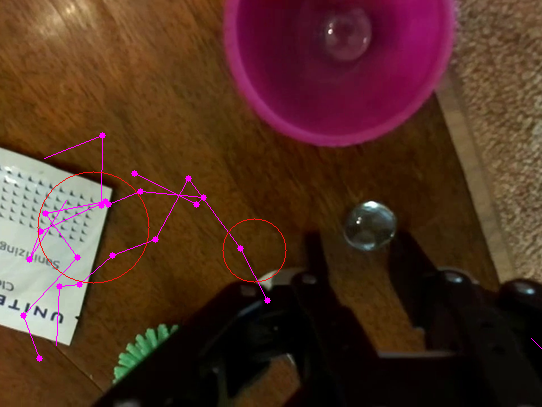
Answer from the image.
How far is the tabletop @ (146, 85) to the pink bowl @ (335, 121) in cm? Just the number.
6.7
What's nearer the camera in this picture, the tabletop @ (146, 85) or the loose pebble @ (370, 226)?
tabletop
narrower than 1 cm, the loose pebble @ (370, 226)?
no
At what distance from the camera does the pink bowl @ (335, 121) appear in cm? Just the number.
12.8
